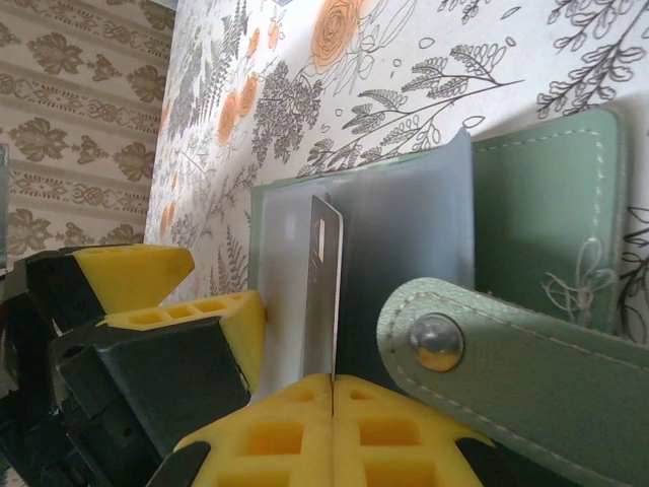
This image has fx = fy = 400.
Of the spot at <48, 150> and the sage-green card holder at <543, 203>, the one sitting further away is the spot at <48, 150>.
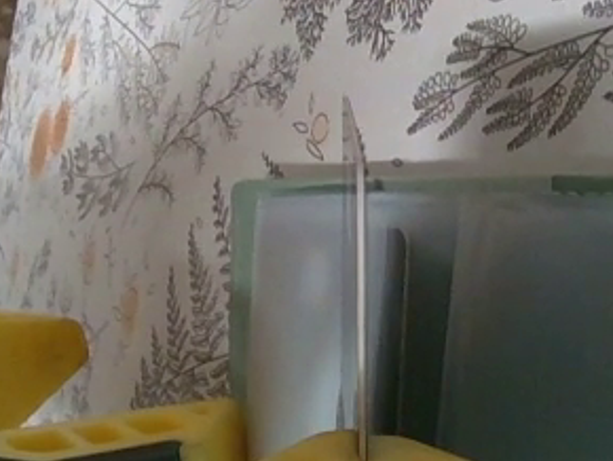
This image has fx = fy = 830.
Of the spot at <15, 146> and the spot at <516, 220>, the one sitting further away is the spot at <15, 146>.
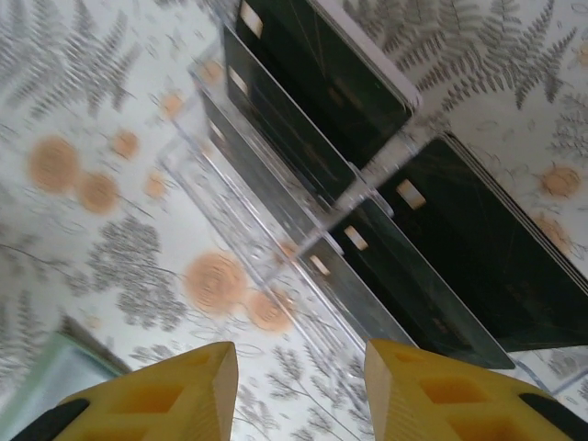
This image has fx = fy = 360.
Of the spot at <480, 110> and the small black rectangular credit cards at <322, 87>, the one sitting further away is the spot at <480, 110>.
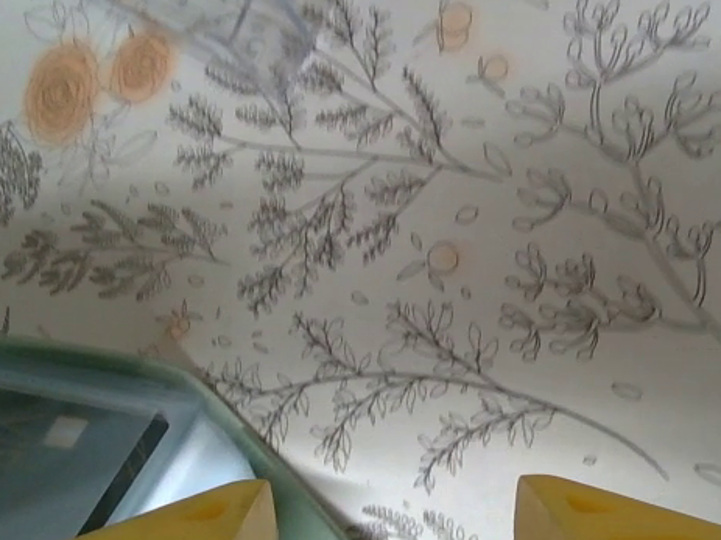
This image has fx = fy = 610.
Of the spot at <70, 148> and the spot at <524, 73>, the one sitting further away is the spot at <70, 148>.
